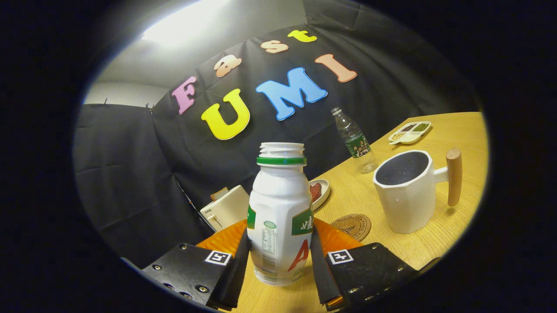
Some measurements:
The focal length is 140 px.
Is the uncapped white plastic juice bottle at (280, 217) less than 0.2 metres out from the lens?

yes

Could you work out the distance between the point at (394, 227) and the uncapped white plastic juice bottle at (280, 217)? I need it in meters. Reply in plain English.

Somewhere around 0.16 metres.

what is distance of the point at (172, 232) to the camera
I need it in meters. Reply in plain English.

0.55 metres or so.

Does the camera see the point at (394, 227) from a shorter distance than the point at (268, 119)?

yes

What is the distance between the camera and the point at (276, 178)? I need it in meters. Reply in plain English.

Roughly 0.10 metres from the viewpoint.

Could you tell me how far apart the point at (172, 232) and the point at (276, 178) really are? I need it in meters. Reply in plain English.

It's about 0.91 metres.

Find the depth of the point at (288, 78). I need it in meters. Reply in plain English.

It's about 0.71 metres away.

